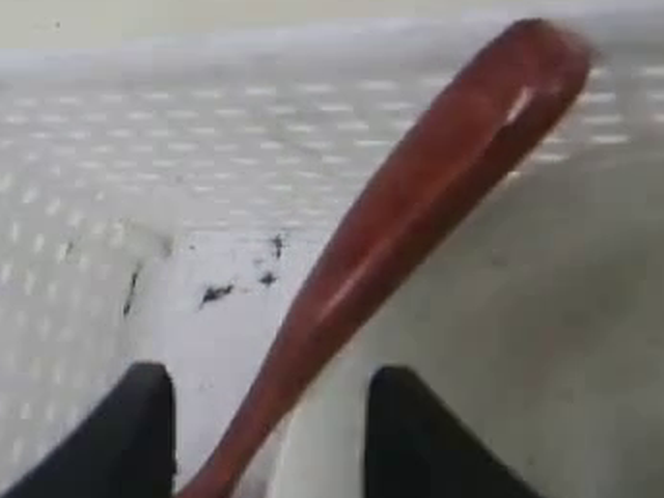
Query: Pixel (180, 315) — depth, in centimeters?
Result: about 23.8 cm
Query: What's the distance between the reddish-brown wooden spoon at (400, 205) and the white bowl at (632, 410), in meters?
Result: about 0.079 m
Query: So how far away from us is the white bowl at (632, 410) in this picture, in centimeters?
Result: about 18.4 cm
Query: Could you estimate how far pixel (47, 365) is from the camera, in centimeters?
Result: about 21.8 cm
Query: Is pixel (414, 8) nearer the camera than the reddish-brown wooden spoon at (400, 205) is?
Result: no
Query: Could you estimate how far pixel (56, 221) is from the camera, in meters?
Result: about 0.215 m
